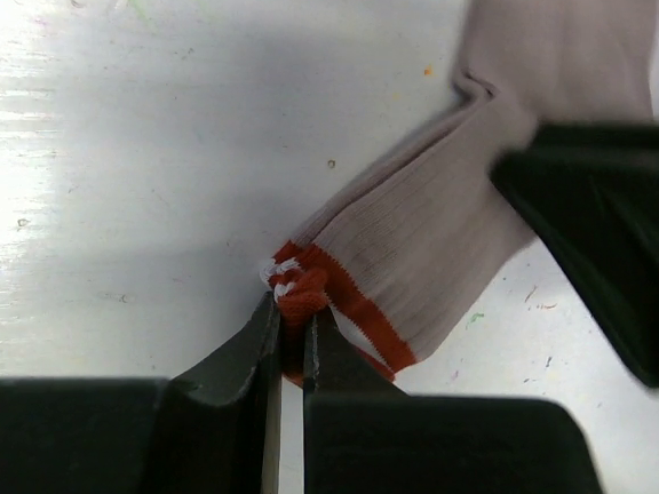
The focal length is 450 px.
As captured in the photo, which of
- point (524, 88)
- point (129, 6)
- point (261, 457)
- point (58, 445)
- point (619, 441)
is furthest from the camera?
point (619, 441)

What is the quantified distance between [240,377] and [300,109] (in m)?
0.08

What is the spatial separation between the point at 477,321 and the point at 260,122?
0.432 ft

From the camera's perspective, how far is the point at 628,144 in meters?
0.15

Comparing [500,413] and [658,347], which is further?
[658,347]

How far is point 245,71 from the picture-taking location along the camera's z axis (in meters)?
0.12

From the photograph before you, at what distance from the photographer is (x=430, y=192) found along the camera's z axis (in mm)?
161

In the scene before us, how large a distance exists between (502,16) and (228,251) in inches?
4.66

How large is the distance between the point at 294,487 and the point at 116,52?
0.10 meters

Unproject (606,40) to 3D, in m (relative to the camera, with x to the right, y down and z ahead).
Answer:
(0.104, -0.078, 0.170)

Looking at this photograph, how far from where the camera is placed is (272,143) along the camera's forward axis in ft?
0.44

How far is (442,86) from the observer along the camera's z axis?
0.15m

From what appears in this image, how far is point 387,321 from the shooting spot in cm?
17.4

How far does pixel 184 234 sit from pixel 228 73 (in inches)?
1.88

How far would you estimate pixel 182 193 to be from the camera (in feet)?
0.42

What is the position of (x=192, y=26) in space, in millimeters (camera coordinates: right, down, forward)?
(-35, -56, 113)

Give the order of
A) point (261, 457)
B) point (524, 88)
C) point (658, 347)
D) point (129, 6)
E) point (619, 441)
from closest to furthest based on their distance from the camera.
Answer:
1. point (261, 457)
2. point (129, 6)
3. point (658, 347)
4. point (524, 88)
5. point (619, 441)

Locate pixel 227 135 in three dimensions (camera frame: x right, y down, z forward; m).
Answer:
(-0.029, -0.032, 0.127)

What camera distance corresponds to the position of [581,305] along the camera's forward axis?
0.753 ft

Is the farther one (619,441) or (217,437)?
(619,441)

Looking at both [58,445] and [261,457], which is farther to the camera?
[261,457]

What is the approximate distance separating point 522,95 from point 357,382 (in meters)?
0.13

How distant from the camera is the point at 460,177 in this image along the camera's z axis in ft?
0.54
